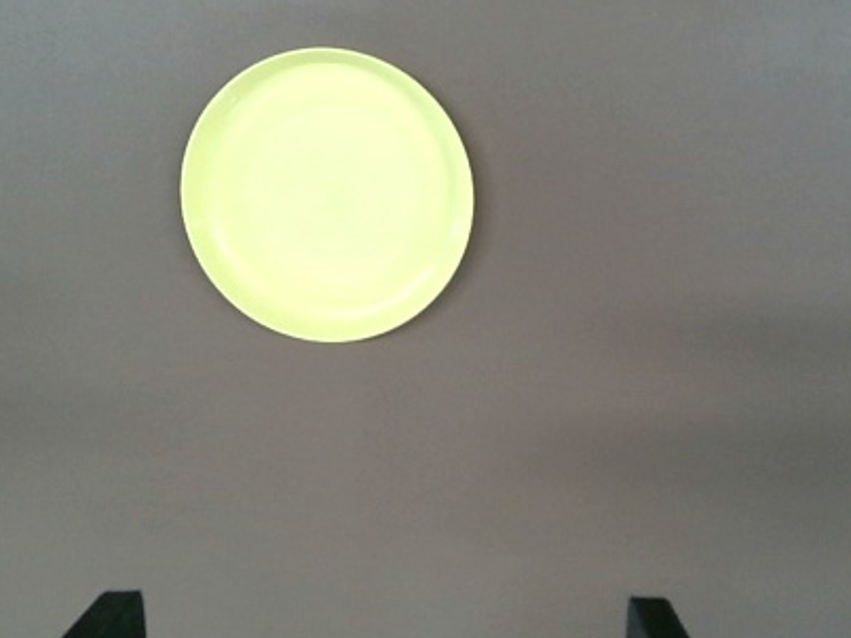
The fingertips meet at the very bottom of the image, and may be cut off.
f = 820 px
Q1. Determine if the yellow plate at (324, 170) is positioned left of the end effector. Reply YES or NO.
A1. YES

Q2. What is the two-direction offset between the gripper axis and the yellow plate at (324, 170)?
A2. 66 mm to the left / 113 mm up

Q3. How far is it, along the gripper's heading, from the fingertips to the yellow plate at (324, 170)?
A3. 379 mm

